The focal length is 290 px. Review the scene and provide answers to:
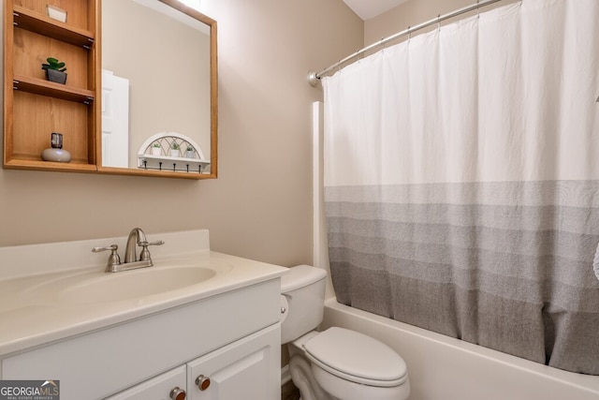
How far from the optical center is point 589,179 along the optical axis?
97cm

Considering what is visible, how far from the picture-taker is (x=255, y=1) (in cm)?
149

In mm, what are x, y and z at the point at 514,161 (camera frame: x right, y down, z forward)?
(835, -149, 1116)

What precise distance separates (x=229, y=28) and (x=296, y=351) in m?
1.62

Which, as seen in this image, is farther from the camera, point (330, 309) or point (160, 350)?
point (330, 309)

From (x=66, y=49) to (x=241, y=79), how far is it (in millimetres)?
698

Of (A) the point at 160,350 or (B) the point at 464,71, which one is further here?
(B) the point at 464,71

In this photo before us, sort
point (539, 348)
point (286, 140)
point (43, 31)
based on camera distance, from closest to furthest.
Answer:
point (43, 31), point (539, 348), point (286, 140)

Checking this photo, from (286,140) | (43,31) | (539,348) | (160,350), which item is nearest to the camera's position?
(160,350)

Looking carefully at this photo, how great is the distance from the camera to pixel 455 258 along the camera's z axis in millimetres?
1262

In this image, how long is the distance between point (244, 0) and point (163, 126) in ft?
2.64

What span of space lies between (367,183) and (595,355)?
1088 mm

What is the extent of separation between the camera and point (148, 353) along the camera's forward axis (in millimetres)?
662

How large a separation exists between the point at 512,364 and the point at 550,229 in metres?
0.55

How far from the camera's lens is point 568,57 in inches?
39.5

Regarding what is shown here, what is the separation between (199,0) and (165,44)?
0.95 feet

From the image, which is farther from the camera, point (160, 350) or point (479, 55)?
point (479, 55)

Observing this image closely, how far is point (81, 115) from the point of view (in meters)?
0.97

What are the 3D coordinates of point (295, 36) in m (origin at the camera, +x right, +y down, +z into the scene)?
(-0.03, -0.97, 1.71)

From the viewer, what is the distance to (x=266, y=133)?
1.56 metres

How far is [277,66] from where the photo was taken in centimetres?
161

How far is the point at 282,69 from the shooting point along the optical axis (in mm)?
1638

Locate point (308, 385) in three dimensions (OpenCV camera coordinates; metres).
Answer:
(0.04, 0.89, 1.39)
